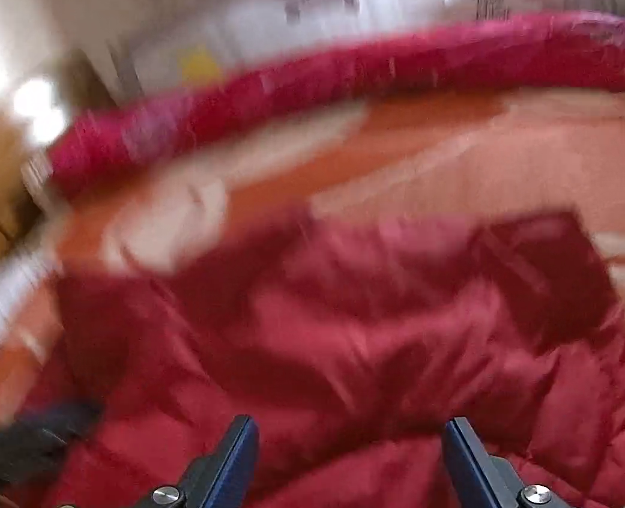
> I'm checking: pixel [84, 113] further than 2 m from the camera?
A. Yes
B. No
B
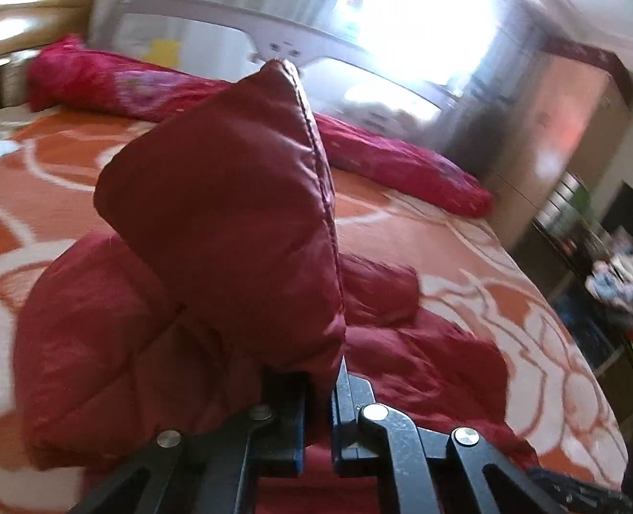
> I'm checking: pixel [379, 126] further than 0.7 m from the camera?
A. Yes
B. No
A
